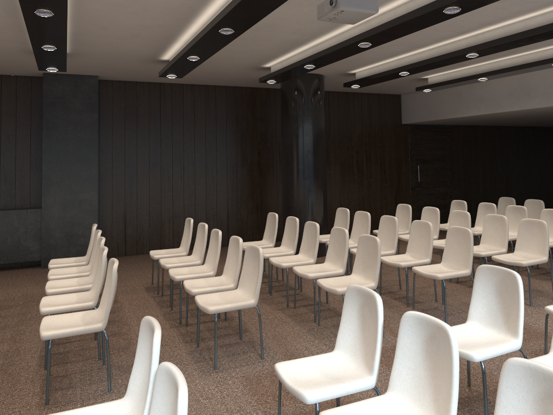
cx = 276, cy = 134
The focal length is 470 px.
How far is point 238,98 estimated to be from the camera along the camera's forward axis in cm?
949

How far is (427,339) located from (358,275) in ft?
8.27

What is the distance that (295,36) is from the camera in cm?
572

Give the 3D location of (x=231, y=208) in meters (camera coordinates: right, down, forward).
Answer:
(-0.88, 1.45, 9.30)

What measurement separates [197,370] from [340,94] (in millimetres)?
7531

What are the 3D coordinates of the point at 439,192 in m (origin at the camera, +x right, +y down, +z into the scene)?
(3.95, 1.41, 11.48)

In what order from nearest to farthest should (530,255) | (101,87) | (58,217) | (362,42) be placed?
1. (362,42)
2. (530,255)
3. (58,217)
4. (101,87)

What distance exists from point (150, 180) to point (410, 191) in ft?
19.7

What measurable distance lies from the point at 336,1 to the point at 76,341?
12.7ft

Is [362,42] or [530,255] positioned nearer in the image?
[362,42]

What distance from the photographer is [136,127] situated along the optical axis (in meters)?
8.65

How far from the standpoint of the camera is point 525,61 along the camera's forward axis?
22.9 feet

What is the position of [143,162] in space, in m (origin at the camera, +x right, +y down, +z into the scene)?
(-2.43, 0.51, 8.67)

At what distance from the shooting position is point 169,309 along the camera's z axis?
17.6ft

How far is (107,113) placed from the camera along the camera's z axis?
27.8 feet

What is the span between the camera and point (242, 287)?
4.34 meters

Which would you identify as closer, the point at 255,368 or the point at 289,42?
the point at 255,368

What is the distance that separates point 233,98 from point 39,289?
480cm

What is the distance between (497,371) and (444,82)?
551 centimetres

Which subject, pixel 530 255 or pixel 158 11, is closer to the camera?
pixel 158 11

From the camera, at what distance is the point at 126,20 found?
4.97 metres

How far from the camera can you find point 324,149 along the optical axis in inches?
327

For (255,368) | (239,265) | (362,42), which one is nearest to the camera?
(255,368)
